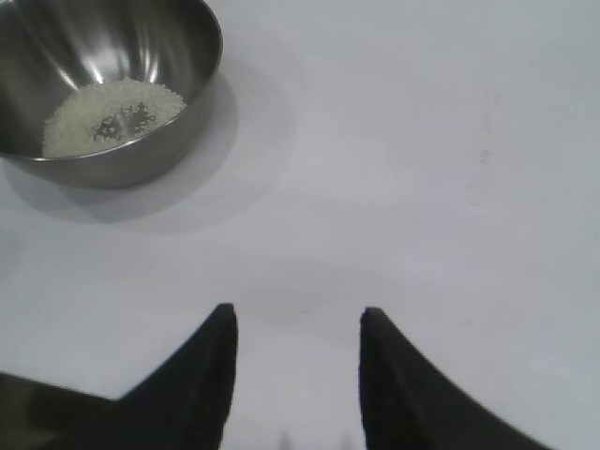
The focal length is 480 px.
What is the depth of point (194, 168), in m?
0.405
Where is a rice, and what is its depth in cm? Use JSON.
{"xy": [111, 114], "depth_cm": 43.1}
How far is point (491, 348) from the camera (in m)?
0.321
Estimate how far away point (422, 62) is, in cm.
46.7
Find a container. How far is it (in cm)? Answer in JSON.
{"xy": [113, 89], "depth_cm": 44.4}
